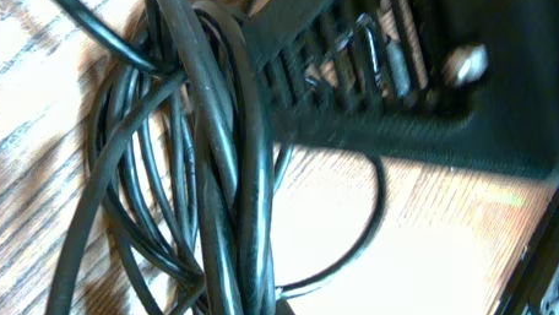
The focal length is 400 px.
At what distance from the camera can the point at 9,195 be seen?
0.11m

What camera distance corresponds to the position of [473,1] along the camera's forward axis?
71 mm

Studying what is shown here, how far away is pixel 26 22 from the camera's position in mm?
105

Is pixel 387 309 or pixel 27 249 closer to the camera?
pixel 27 249

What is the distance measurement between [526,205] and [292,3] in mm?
351

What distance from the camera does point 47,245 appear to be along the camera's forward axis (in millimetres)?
116

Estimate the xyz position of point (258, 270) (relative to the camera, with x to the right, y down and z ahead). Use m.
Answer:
(-0.004, 0.021, 0.075)

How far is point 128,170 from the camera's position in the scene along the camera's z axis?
4.85 inches

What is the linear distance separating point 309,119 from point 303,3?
0.083ft

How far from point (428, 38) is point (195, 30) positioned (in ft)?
0.16

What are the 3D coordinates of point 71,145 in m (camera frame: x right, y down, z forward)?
(-0.062, -0.004, 0.116)

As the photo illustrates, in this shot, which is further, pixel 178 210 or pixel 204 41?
pixel 178 210

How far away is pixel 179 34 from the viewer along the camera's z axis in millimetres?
86

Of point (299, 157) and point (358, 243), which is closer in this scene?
point (299, 157)

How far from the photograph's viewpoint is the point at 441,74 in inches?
3.11

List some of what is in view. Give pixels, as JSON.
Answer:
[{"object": "cables", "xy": [221, 174]}]

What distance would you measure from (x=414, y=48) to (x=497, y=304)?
0.35m

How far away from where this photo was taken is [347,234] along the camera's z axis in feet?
0.68
